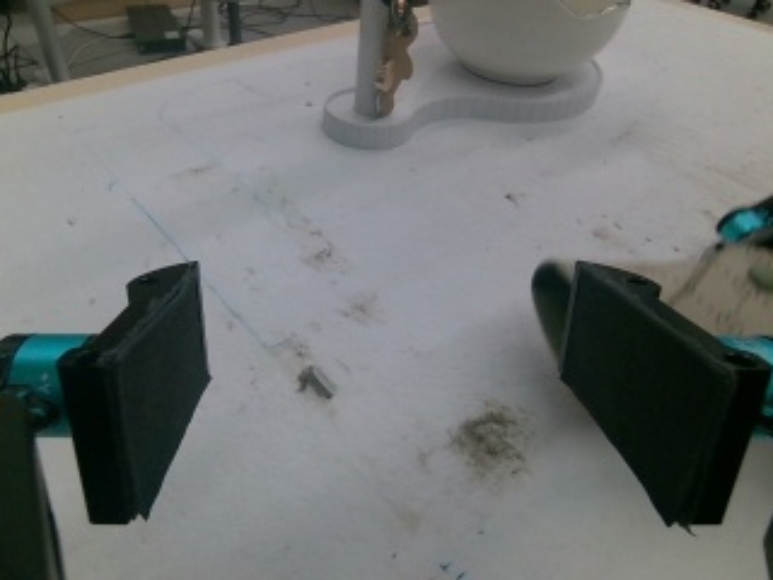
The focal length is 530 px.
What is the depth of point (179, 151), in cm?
31.1
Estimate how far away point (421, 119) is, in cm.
34.6
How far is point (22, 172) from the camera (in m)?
0.287
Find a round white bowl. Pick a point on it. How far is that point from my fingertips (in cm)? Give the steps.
Where the fingertips would meet: pixel (383, 324), depth ≈ 11.4 cm
Round white bowl: pixel (520, 42), depth ≈ 33.7 cm
Forward = object depth - fingertip depth = 33.7 - 11.4 = 22.3 cm
Right of the fingertips ≈ 10.8 cm
Down from the fingertips ≈ -16.7 cm
Distance = √(forward² + right² + down²) = √(22.3² + 10.8² + (-16.7)²) = 29.9 cm
